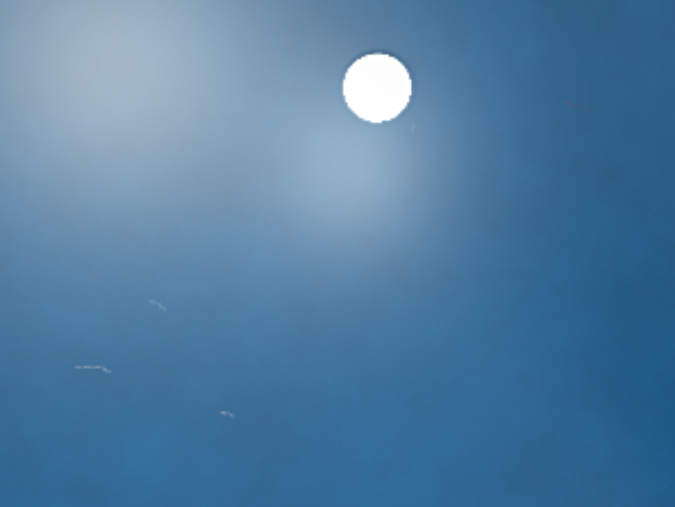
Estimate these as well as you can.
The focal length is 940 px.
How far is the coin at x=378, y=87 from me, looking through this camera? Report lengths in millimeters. Its depth is about 349 millimeters.
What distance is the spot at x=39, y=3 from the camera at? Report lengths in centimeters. 34.3 centimeters from the camera.
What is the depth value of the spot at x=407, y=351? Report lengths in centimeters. Around 39.2 centimeters.
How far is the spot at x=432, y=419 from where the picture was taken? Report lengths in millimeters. 405 millimeters or so.
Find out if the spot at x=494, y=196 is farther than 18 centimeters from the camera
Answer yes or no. yes
